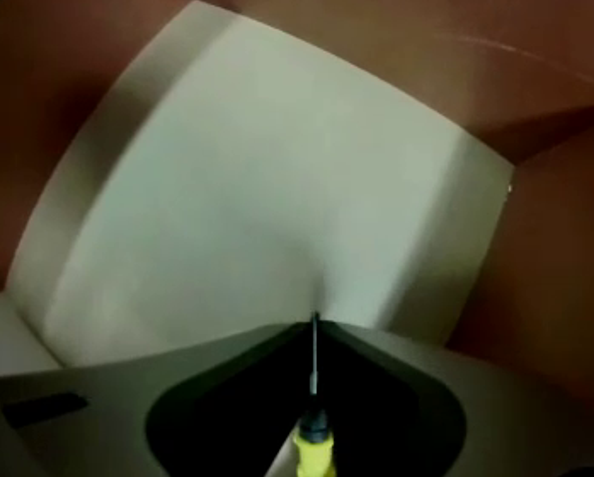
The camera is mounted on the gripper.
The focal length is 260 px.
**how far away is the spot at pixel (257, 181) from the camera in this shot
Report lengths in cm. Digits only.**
13.8

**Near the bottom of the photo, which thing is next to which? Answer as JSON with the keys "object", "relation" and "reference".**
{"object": "thin metal-tipped tool", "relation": "next to", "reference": "black gripper fingers"}

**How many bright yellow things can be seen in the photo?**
There is one bright yellow thing.

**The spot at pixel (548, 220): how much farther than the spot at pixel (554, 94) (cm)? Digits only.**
2.2

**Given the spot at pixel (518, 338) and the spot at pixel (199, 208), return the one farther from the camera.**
spot at pixel (199, 208)

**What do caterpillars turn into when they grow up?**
Butterflies or moths

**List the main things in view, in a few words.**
Gripper, thin tool, pale panel, brown surfaces

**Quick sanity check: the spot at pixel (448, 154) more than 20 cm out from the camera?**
no

